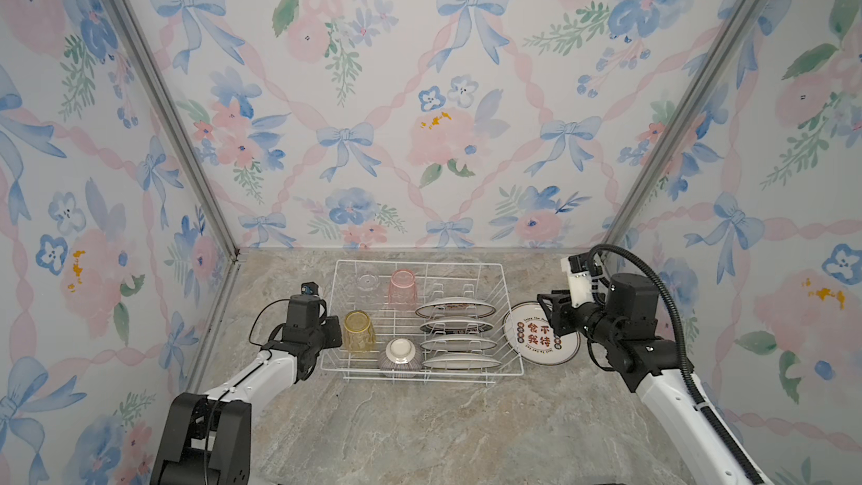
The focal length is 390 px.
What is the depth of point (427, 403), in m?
0.918
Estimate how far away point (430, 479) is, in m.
0.815
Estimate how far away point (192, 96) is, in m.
0.898
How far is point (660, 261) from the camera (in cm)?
101.7
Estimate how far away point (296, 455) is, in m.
0.845
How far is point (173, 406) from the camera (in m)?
0.462
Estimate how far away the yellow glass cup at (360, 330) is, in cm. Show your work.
Opposite edges: (360, 308), (360, 351)
True size ~ 10.5 cm
Size in pixels = 351 - 308 = 43 px
Distance = focal length * true size / size in pixels = 390 * 10.5 / 43 = 95.2 cm
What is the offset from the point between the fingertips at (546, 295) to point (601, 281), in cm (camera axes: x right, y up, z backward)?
3.9, 2.5, 14.0
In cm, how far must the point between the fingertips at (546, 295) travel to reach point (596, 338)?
16.4
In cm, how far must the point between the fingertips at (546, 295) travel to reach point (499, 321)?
20.7
